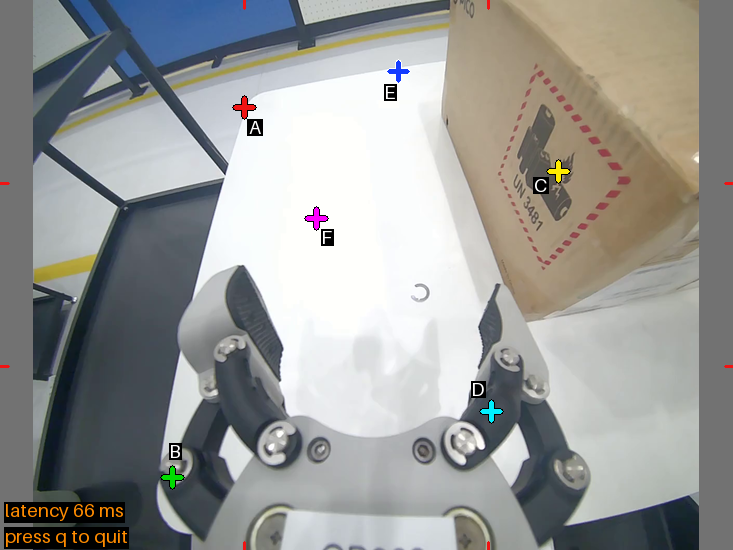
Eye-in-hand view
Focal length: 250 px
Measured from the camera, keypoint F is 29.6 cm away.
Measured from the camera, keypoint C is 13.3 cm away.
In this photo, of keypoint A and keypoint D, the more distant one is keypoint A.
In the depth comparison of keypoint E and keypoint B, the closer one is keypoint B.
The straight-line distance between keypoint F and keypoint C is 23.5 cm.
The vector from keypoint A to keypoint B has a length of 203.4 cm.
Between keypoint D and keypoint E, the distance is 51.0 cm.
